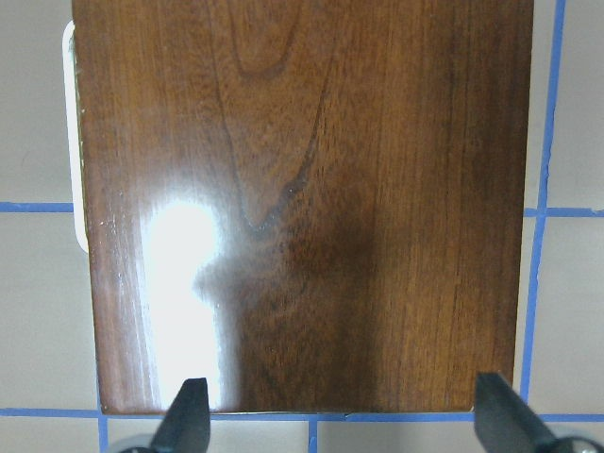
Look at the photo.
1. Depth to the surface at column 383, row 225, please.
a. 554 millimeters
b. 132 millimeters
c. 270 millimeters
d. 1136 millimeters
c
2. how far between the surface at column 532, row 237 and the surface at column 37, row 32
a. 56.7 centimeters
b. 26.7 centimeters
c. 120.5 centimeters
a
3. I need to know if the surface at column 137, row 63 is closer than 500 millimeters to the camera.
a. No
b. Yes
b
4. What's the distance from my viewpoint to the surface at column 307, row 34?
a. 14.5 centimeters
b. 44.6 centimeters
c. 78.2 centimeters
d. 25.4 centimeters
d
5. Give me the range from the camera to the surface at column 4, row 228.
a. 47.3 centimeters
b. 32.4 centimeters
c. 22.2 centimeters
a
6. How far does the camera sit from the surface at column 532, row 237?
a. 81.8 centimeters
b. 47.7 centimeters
b
